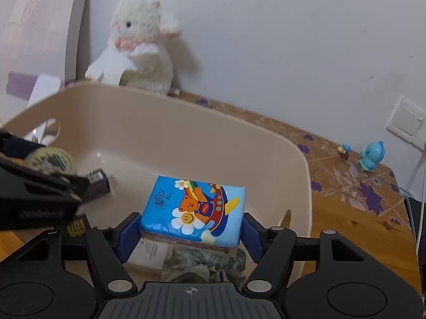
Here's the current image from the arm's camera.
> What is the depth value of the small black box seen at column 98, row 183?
282 mm.
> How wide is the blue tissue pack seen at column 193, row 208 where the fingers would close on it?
56 mm.
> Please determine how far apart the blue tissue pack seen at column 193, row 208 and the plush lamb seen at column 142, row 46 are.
379 mm.
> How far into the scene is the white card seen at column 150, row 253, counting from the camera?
229 mm.
